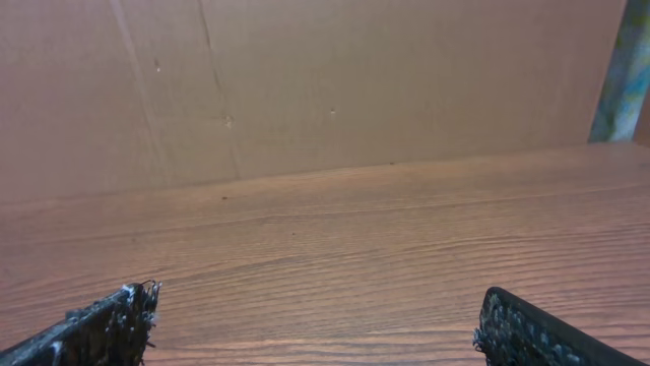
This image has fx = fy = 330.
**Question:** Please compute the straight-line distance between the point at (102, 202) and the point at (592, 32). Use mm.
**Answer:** 916 mm

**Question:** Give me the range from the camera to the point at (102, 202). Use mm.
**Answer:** 627 mm

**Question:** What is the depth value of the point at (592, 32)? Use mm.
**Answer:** 536 mm

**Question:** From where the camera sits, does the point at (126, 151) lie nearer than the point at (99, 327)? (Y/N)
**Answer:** N

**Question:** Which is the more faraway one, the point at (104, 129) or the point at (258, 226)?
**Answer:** the point at (104, 129)

